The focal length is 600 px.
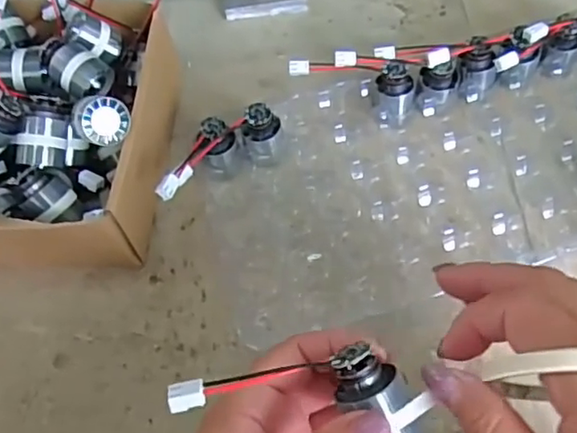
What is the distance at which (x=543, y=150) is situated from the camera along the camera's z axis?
1.341ft

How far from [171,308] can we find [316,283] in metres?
0.093

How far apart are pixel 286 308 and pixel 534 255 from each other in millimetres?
158

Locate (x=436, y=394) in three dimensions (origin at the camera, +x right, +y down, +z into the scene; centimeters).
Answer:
(5.7, 6.8, 23.8)

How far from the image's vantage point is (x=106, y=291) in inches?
15.53

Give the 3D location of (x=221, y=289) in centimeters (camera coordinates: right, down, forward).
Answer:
(-4.3, 4.6, 38.6)

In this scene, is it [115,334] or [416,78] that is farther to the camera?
[416,78]

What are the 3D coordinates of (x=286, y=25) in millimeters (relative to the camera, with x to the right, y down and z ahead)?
(-1, -161, 504)

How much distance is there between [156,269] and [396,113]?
200 millimetres

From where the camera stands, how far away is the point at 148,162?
0.399m

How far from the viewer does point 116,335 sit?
0.377 m

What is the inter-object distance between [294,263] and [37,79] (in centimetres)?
20.4

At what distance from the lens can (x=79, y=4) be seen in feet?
1.439

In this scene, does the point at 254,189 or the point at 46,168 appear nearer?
the point at 46,168

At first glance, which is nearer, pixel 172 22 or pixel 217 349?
pixel 217 349

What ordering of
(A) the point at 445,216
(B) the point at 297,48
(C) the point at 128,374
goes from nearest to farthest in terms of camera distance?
(C) the point at 128,374 → (A) the point at 445,216 → (B) the point at 297,48

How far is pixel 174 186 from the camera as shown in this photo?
0.352 m

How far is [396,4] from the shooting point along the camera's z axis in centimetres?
50.9

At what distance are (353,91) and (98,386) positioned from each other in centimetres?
26.2

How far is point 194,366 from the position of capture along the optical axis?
364 millimetres

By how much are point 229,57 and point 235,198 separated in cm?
14.0

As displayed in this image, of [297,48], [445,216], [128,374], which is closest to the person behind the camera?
[128,374]

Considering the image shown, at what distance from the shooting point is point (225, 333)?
37.2 cm
